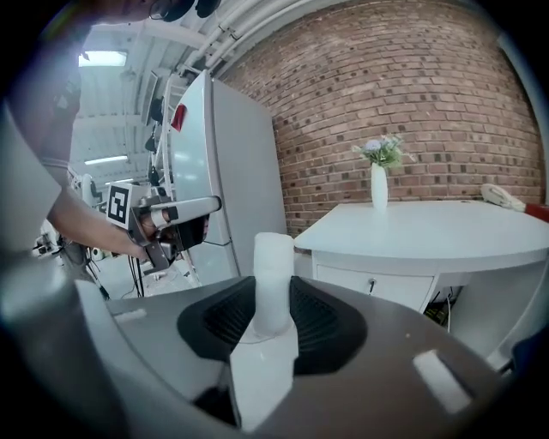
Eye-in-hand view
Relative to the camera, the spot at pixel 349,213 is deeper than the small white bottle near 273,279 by 15.4 in.
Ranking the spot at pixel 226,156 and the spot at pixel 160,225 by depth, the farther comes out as the spot at pixel 226,156.
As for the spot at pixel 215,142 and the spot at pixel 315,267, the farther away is the spot at pixel 215,142.
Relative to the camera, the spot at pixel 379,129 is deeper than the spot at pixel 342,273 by 8.3 in.
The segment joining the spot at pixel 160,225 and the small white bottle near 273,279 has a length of 7.0 in.
